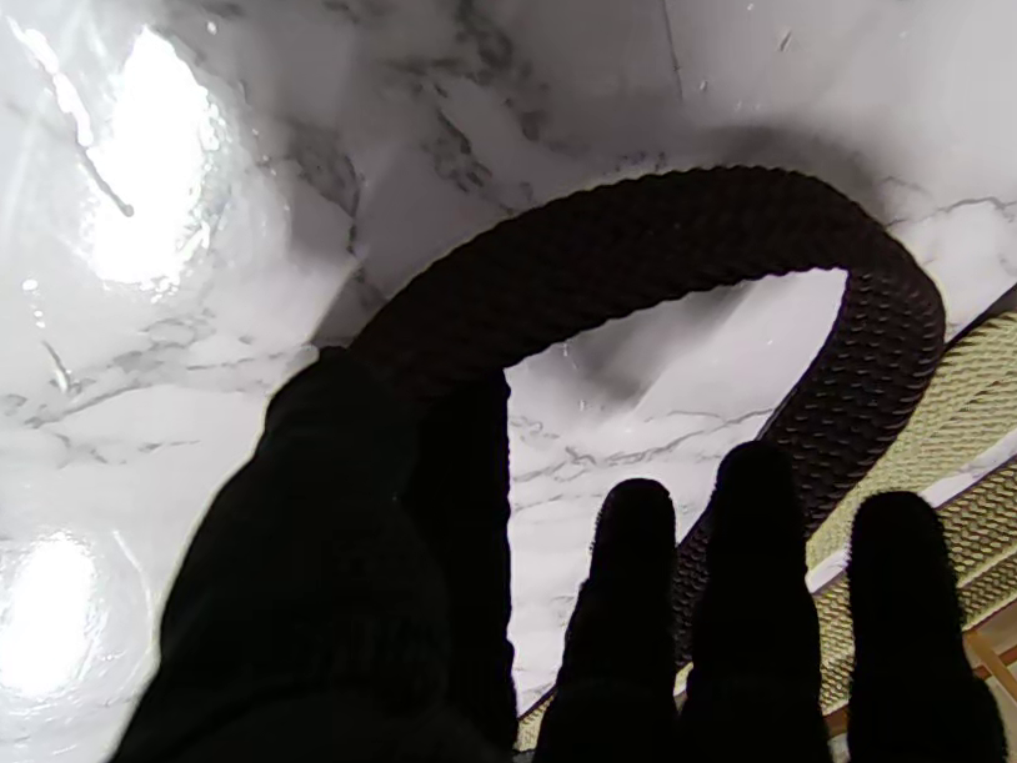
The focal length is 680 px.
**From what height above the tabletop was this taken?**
approx. 114 mm

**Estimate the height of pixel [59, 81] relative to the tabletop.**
approx. 0 mm

